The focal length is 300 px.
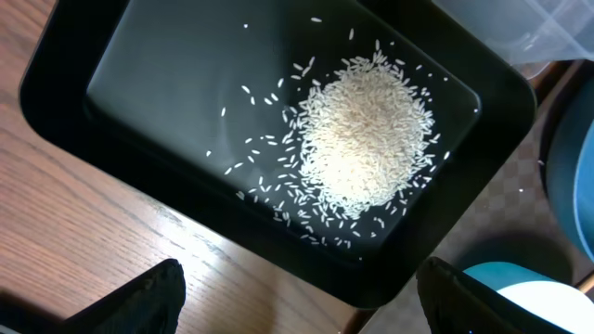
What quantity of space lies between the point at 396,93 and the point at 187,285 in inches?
8.85

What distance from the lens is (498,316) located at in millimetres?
56

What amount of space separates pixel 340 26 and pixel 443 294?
0.180 meters

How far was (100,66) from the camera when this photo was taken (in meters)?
0.201

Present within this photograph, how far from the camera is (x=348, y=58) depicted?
8.19 inches

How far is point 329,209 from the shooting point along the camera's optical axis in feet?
0.773

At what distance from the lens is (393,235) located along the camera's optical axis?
0.798 ft

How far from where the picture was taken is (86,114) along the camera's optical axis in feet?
0.681

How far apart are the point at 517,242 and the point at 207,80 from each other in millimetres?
280

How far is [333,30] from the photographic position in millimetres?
202

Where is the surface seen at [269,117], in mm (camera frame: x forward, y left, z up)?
(215, 21, 36)

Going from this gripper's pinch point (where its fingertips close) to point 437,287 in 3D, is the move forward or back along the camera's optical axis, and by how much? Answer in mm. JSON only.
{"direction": "back", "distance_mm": 18}

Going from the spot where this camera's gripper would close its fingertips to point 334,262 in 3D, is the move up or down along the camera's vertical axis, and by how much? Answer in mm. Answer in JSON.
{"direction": "down", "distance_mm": 43}

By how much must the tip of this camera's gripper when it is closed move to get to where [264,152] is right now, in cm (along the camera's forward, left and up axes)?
(12.6, 2.4, 4.5)

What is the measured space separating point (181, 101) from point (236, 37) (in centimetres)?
5.8

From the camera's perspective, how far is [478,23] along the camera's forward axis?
0.665ft

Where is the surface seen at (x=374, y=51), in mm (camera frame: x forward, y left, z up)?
(208, -52, 80)

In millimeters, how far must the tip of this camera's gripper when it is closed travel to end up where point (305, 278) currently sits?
121

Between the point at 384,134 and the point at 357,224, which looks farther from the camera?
the point at 357,224

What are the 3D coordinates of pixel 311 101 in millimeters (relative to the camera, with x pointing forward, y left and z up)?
(214, -8, 47)

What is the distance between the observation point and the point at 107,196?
0.226m

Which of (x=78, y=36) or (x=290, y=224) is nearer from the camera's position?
(x=78, y=36)

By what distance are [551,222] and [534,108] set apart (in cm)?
12.3

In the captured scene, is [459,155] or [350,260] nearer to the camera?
[459,155]
